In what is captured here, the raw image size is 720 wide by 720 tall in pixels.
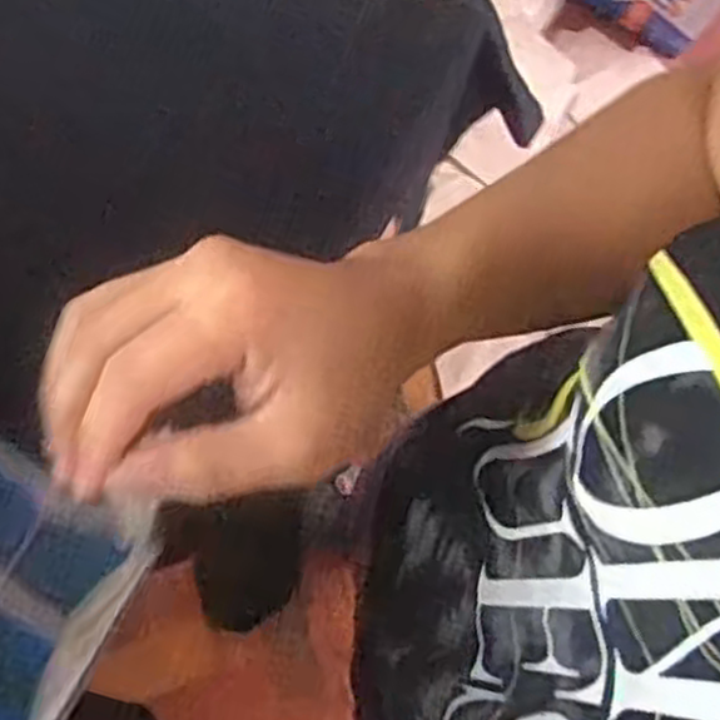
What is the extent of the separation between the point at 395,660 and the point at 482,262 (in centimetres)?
20.0

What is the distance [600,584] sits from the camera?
306mm

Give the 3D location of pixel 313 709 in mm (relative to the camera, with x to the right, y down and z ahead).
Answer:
(-70, 492, 1430)

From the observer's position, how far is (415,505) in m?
0.51

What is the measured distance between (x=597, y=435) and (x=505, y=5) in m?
1.43

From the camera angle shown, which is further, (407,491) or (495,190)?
(407,491)

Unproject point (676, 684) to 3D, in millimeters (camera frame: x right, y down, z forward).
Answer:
(87, 87, 276)

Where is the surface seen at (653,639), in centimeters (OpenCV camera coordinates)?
(8.4, 7.8, 28.6)

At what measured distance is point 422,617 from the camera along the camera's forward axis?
44.6 cm

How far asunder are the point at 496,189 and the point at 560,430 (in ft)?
0.38

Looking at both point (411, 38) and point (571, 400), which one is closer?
point (571, 400)

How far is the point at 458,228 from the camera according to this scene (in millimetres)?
379

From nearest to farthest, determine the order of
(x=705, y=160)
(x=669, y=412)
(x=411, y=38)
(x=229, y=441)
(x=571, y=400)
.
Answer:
(x=669, y=412), (x=229, y=441), (x=571, y=400), (x=705, y=160), (x=411, y=38)

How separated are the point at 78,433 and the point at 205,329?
5.3 centimetres

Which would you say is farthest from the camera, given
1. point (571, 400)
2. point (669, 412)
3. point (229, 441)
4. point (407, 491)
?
point (407, 491)

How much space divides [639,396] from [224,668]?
124.3 cm

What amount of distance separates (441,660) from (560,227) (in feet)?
0.62

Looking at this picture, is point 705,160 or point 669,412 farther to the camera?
point 705,160

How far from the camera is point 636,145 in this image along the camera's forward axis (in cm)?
40.2

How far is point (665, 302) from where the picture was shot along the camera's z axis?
29.3 centimetres

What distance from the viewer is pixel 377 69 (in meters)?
0.62

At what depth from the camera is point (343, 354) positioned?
1.048ft

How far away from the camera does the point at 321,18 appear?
61.4cm
